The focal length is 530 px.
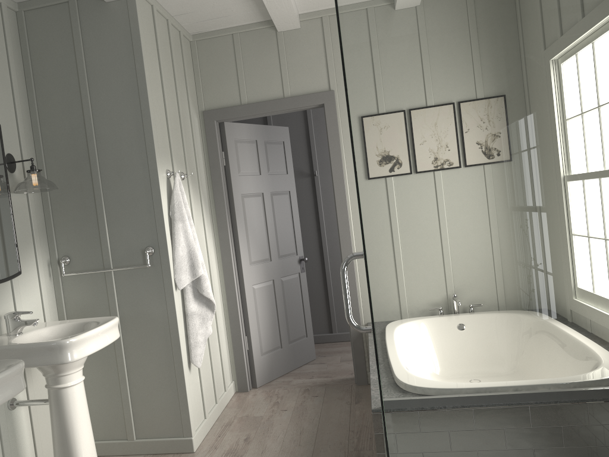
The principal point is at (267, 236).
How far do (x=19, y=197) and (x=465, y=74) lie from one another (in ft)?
8.77

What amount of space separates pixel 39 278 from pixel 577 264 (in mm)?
2837

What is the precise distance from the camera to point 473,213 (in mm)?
1009

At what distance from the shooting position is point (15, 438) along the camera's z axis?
2.73 meters

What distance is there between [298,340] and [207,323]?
150 centimetres

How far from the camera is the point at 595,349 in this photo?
3.23ft

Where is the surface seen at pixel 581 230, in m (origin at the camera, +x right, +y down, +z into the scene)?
(0.58, -0.01, 0.98)

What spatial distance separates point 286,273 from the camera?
451 cm

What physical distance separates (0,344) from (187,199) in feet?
4.90

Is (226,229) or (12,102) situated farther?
(226,229)

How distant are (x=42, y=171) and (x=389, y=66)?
106 inches

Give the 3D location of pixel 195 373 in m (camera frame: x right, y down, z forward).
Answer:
(-0.46, 0.86, 3.32)

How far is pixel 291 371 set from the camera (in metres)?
4.47

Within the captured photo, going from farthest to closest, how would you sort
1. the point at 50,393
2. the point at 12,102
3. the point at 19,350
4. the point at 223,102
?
the point at 223,102 → the point at 12,102 → the point at 50,393 → the point at 19,350

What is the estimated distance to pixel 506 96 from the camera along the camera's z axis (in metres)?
0.98

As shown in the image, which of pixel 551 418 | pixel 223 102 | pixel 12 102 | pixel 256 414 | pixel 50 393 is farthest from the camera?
pixel 223 102

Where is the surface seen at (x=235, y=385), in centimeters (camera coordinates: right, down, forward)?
(-26, 116, 412)

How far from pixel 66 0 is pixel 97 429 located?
2.58 m

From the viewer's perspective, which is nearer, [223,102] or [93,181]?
[93,181]

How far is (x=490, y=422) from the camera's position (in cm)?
103

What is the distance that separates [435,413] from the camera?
1044 mm

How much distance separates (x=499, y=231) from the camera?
3.29 ft

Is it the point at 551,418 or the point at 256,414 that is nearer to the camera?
the point at 551,418
